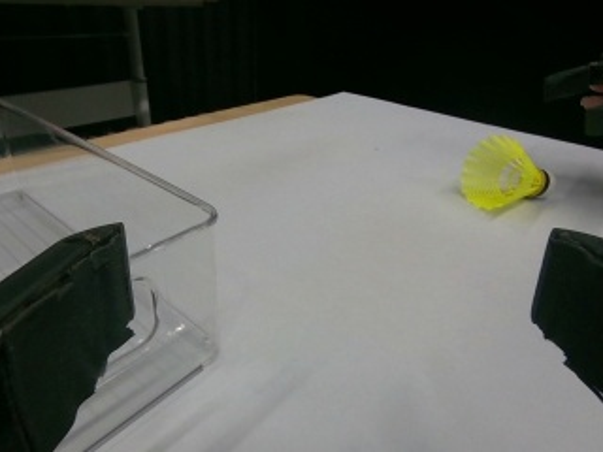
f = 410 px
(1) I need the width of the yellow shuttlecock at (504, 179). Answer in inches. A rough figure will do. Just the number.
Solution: 2
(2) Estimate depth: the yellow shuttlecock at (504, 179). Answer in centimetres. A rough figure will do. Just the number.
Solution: 36
